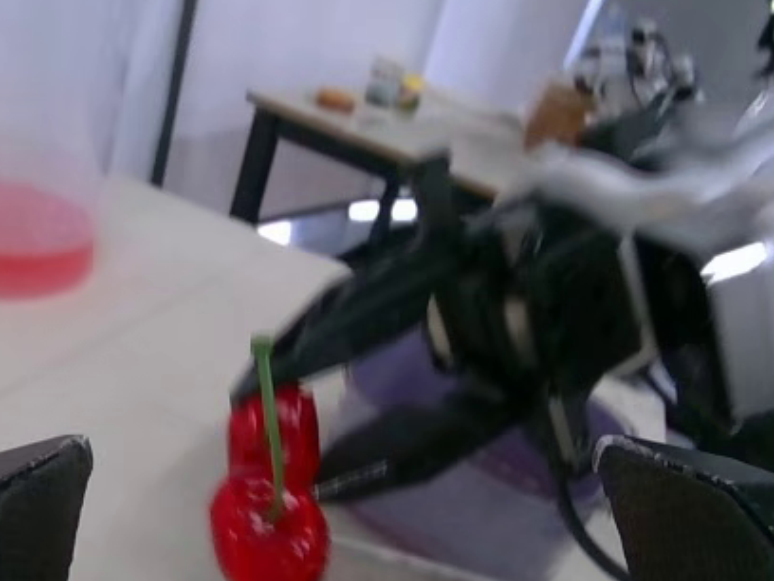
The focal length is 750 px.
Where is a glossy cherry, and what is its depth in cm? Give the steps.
Location: (268, 555)
Edge pixels: (213, 541), (329, 541)
Size in pixels = 329 − 213 = 116 px
Physical size ≈ 2.5 cm
Distance from the camera = focal length × physical size / size in pixels = 750 × 2.5 / 116 = 16.2 cm
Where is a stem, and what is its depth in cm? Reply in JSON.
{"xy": [260, 346], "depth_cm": 16.6}
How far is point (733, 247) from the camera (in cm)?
14.6
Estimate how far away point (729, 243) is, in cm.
14.7
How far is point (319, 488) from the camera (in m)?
0.18
